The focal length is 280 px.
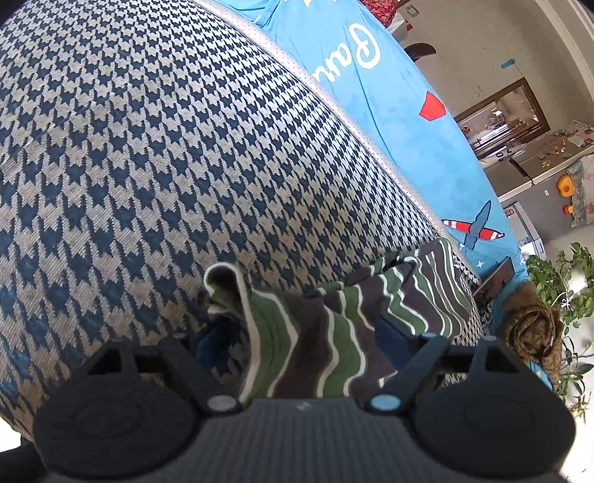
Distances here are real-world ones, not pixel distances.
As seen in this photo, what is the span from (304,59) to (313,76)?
3.8 centimetres

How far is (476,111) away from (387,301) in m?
4.146

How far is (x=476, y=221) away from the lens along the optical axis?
0.565 metres

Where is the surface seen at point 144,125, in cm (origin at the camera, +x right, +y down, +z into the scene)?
(-12.9, -10.6, 17.9)

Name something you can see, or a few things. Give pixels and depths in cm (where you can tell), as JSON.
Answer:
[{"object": "brown bundled cloth", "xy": [531, 331], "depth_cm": 46.2}, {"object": "leafy plant", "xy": [564, 282]}, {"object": "cushion", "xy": [149, 148], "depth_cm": 17.6}, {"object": "bright blue printed blanket", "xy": [389, 93], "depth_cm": 41.9}, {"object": "garment", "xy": [319, 342]}]

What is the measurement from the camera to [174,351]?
79 millimetres

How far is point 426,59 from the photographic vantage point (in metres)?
2.751

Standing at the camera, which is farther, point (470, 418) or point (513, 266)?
point (513, 266)

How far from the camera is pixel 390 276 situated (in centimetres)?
29.6

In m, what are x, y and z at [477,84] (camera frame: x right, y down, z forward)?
(2.401, -2.365, 2.679)

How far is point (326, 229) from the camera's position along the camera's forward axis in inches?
11.37

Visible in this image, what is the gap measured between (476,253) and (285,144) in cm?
57.7

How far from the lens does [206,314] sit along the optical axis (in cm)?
16.2

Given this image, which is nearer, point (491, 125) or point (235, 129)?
point (235, 129)

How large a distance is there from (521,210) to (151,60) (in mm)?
2127

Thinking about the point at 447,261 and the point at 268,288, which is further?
the point at 447,261

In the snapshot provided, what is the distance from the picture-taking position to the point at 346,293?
0.251 metres

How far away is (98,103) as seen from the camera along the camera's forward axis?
150 millimetres
